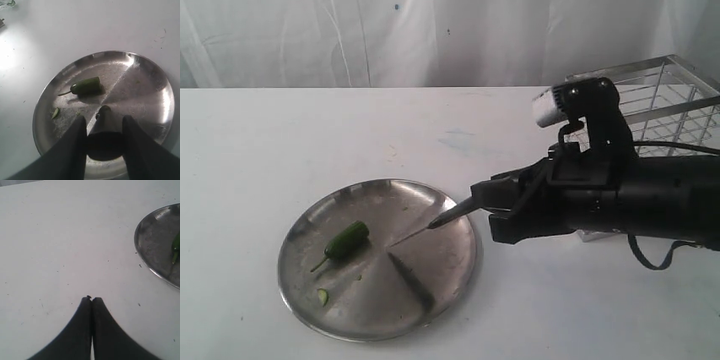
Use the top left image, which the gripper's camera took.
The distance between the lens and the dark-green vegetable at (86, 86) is 0.346m.
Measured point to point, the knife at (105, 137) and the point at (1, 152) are 0.306m apart.
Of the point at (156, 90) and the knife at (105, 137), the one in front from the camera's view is the knife at (105, 137).
